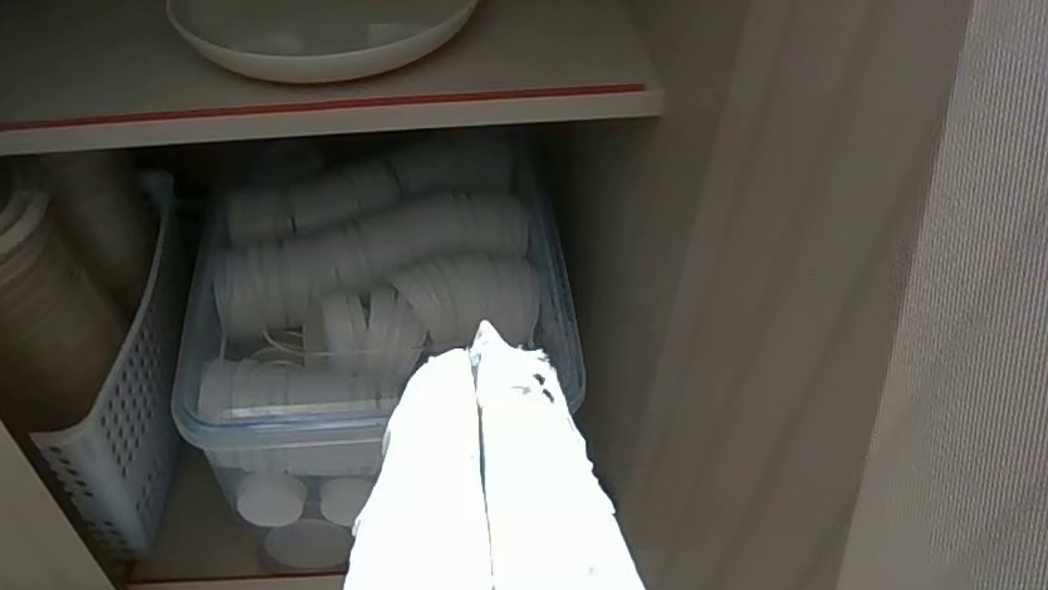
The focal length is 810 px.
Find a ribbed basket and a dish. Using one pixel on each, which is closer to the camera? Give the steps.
Ribbed basket: at (112, 453), depth ~ 67.1 cm
Dish: at (290, 19), depth ~ 55.4 cm
Depths: 55.4 < 67.1
Closer to the camera: dish
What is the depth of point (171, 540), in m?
0.770
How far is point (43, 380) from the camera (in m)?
0.639
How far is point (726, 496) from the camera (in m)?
0.419
